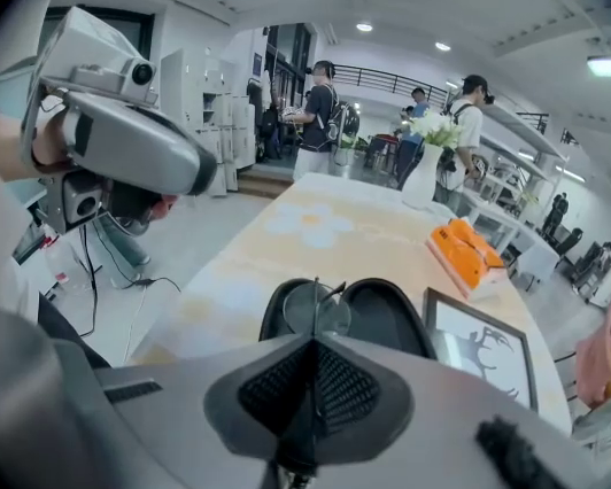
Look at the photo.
Q1. I'm trying to tell which is farther from the camera, the spot at pixel column 256, row 362 or the orange pouch at pixel column 470, row 255.
A1. the orange pouch at pixel column 470, row 255

Q2. Which one is closer up, the spot at pixel column 218, row 140 or the spot at pixel column 324, row 218?
A2. the spot at pixel column 324, row 218

Q3. Tell me how far into the scene the spot at pixel column 437, row 218 sits, measured from the camera. Answer in inches.
A3. approx. 18.2 in

